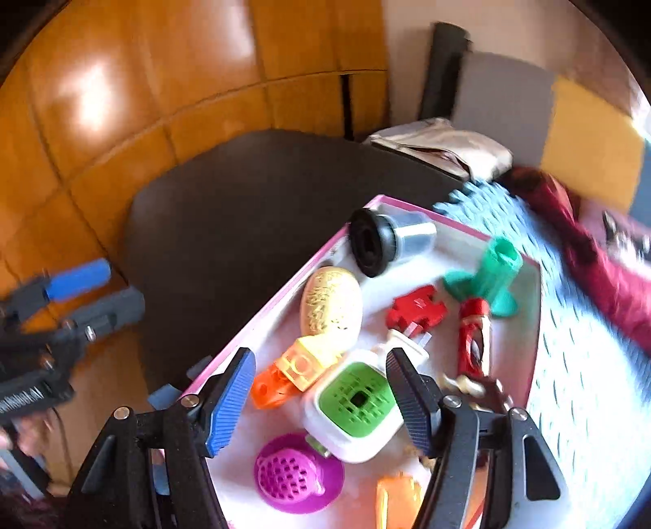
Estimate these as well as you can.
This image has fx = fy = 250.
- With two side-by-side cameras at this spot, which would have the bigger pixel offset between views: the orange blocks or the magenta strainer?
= the magenta strainer
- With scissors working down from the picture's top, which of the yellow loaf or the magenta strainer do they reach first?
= the yellow loaf
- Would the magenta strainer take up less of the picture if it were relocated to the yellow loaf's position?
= yes
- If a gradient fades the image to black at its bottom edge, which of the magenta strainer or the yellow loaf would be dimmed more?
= the magenta strainer
